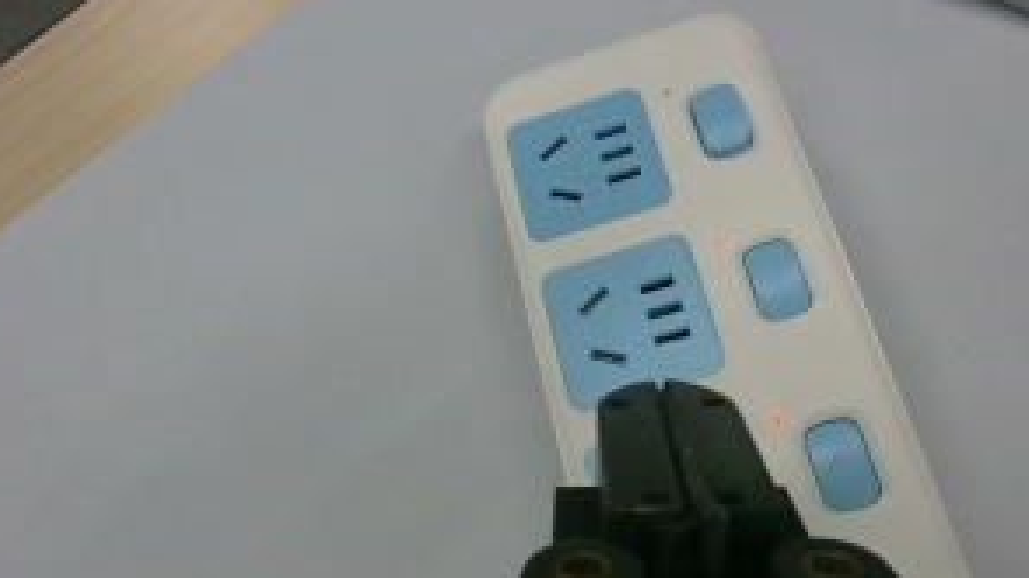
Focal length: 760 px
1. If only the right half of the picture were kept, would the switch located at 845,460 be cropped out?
no
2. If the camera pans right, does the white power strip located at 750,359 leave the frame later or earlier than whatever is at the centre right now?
later
